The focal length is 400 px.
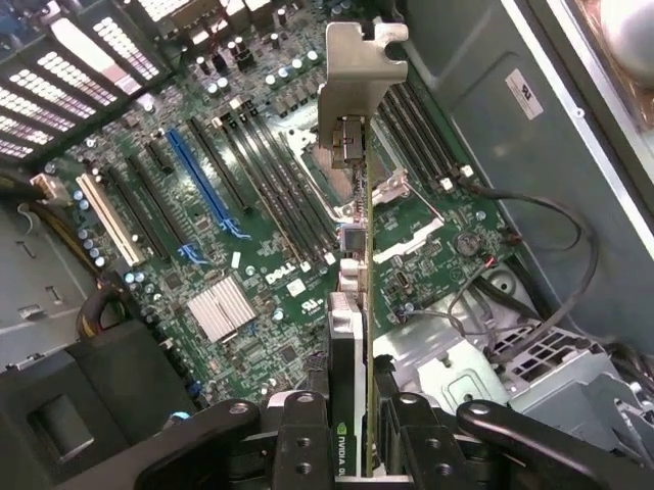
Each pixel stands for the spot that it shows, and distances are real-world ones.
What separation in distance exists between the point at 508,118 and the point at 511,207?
8.8cm

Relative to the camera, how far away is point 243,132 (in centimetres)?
34.2

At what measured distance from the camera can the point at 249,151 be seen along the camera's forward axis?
0.342 m

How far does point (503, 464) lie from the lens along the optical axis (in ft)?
0.314

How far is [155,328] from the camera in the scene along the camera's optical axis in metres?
0.346

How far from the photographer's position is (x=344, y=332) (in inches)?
5.41

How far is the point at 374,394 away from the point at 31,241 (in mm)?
293

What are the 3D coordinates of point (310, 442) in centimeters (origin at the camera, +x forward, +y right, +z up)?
(8.5, -0.3, -4.1)

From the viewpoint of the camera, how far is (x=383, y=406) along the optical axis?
11.7cm

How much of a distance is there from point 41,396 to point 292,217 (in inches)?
8.21

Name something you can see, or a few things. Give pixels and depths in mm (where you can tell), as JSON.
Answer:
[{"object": "motherboard", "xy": [267, 279], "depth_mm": 347}, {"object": "loose black cables", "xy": [591, 257]}, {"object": "gpu", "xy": [348, 337], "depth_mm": 135}]

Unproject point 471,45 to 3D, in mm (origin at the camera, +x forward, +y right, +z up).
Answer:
(261, 95, 134)

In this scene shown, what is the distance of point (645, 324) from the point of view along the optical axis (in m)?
0.252

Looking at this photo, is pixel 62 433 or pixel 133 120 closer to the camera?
pixel 62 433

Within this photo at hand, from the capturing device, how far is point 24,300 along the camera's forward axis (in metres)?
0.258

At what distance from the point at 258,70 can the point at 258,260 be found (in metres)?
0.164

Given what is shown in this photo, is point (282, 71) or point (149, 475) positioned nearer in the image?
point (149, 475)

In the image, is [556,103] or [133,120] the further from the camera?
[133,120]
